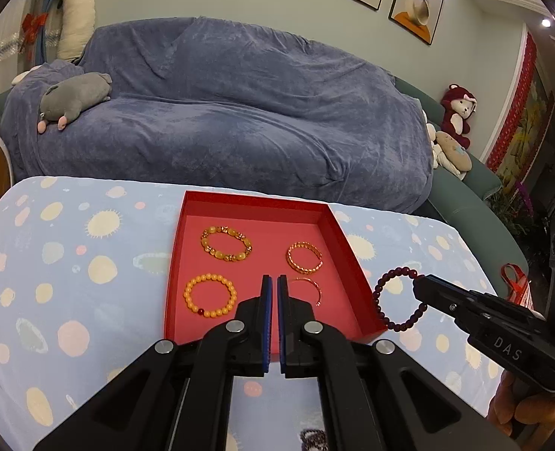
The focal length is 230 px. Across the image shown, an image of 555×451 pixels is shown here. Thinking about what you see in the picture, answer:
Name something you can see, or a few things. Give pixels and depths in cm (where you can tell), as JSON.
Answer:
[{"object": "orange bead bracelet", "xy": [209, 294]}, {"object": "blue-covered sofa", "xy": [218, 109], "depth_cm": 89.7}, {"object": "dark red bead bracelet", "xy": [387, 296]}, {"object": "dark bead strand", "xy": [314, 442]}, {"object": "yellow stone bracelet", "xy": [227, 244]}, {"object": "gold chain bracelet", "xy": [305, 263]}]

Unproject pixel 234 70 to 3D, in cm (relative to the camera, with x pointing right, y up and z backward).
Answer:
(-21.3, 78.4, -96.2)

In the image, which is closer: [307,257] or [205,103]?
[307,257]

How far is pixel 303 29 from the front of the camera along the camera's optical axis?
3.590 ft

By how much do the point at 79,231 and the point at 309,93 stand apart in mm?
1185

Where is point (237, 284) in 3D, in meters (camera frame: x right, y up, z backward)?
(-0.052, -0.076, -0.289)

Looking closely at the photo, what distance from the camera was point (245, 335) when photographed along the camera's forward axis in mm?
76

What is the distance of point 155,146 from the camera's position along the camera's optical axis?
69.3 cm

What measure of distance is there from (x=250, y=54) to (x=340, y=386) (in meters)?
1.327

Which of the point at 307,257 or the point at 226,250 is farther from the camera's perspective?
the point at 307,257

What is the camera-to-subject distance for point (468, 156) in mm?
1344

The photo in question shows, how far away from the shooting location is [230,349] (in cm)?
7.0

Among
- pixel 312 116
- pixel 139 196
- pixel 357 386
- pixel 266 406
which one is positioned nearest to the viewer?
pixel 357 386

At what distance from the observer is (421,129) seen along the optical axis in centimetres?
115.0

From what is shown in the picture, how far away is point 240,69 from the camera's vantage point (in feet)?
3.176

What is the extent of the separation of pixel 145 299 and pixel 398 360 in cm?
26.8

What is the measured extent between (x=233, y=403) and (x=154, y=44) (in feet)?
4.991

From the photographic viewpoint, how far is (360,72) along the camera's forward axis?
119.5 cm
